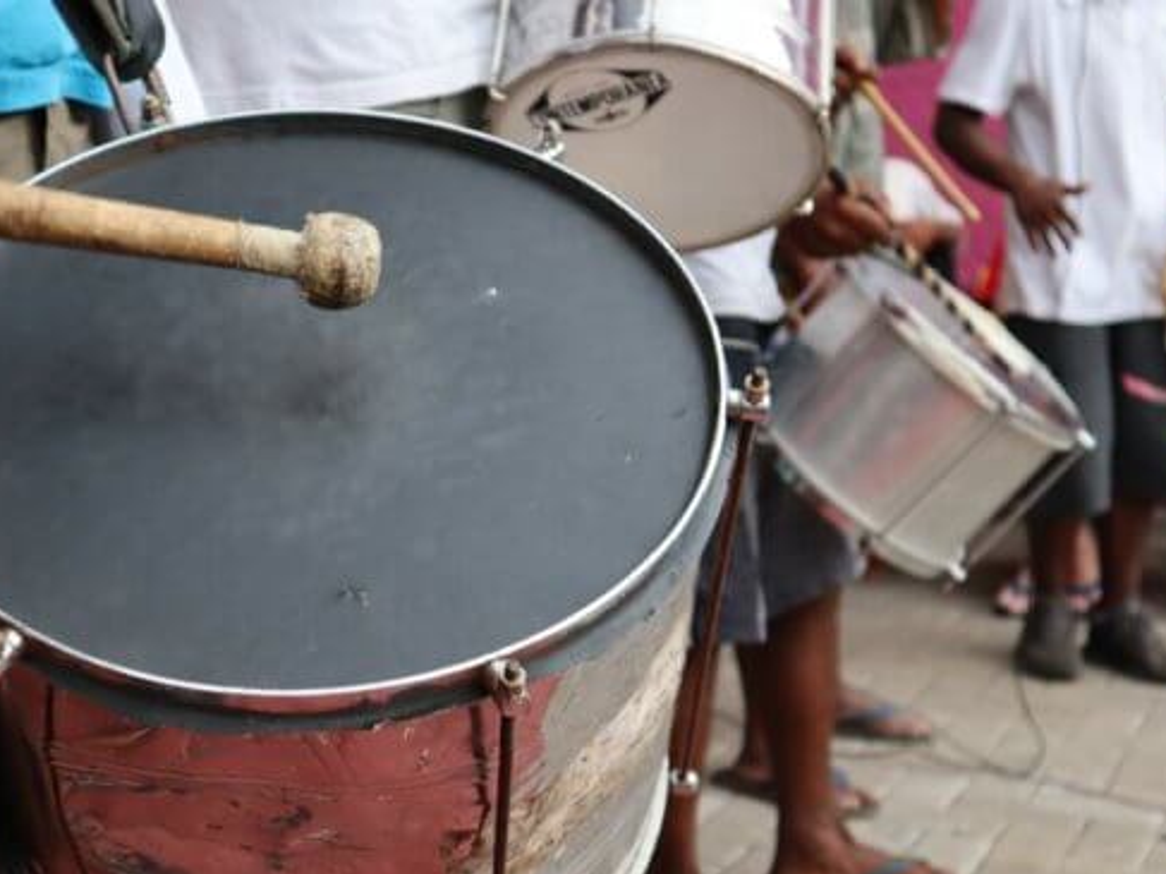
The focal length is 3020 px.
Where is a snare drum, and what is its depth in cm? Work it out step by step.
Pixel: (918, 417)
Opposite edges: (817, 307), (1013, 523)
Size in pixels = sqrt((1013 - 817)^2 + (523 - 307)^2) = 292 px
Actual size: about 30.6 cm
Distance from the camera = focal length * actual size / size in pixels = 3020 * 30.6 / 292 = 316.5 cm
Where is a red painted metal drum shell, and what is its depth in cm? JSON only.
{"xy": [506, 508], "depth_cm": 173.5}
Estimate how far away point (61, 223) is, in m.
1.66
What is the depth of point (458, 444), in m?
1.76
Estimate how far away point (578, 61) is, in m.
2.30
